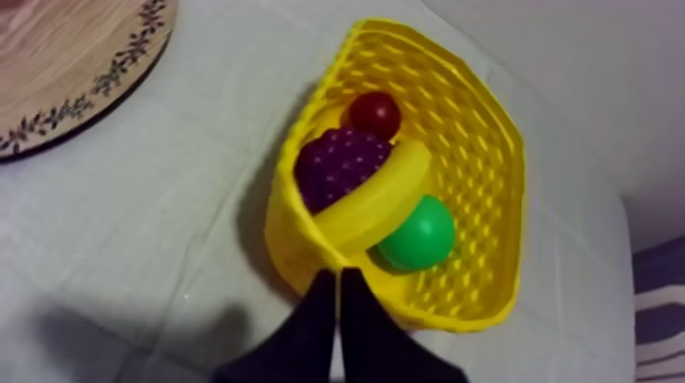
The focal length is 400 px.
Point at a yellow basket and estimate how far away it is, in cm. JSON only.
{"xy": [455, 296], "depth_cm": 28.9}
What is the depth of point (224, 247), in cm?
26.5
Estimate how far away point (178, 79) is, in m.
0.293
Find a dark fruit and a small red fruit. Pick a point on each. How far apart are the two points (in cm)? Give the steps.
Dark fruit: at (346, 155), depth ~ 28.7 cm
Small red fruit: at (374, 109), depth ~ 33.2 cm
Gap across the image ~ 5.0 cm
Depth gap = 33.2 - 28.7 = 4.5 cm
Straight-line distance = sqrt(gap across the image**2 + depth gap**2) = sqrt(5.0**2 + 4.5**2) = 6.7 cm
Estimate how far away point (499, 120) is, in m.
0.330
